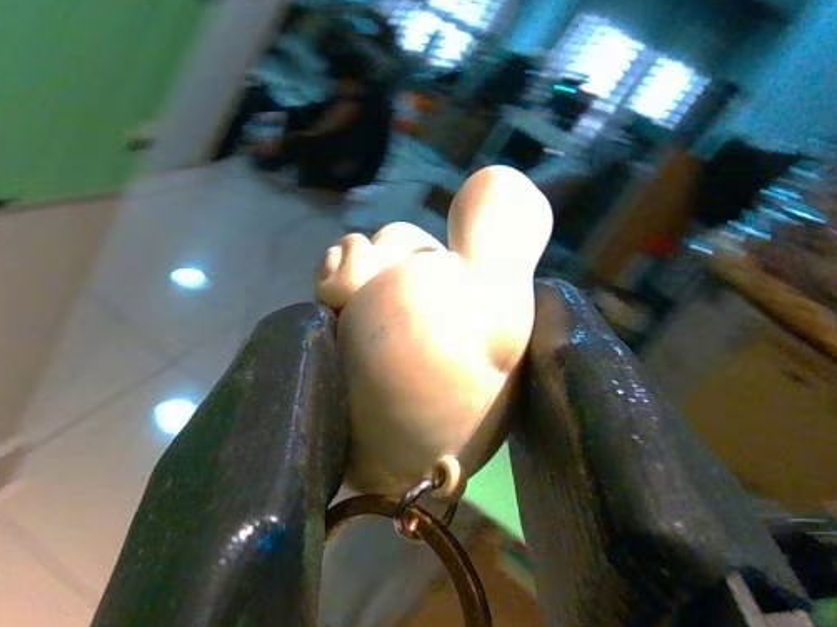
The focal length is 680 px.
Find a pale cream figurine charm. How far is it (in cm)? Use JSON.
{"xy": [439, 326], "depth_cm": 8.2}
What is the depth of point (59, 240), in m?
0.790
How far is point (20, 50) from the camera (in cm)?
54.2
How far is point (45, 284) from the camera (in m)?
0.816
